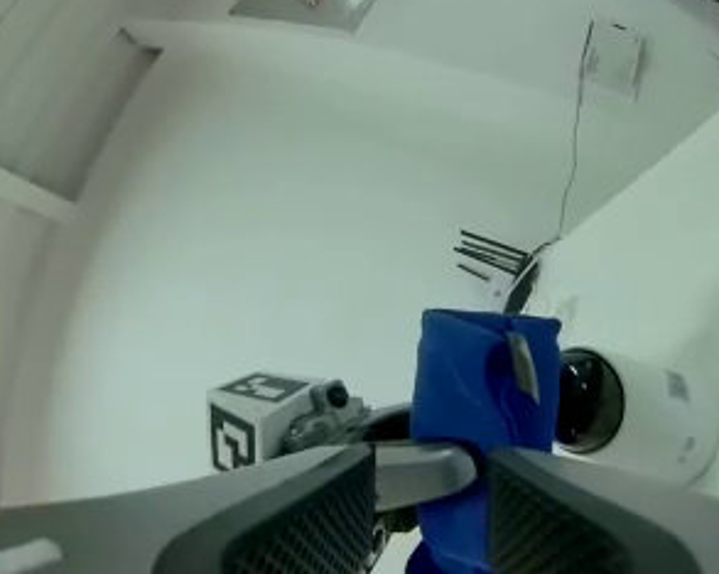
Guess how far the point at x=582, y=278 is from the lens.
505 mm.
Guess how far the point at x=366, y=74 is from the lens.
1258 mm.
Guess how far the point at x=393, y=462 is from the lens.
169 mm.
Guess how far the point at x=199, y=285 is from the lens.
1346 mm.
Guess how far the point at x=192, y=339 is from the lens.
1321 mm.
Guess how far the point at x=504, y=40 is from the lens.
1010 mm.
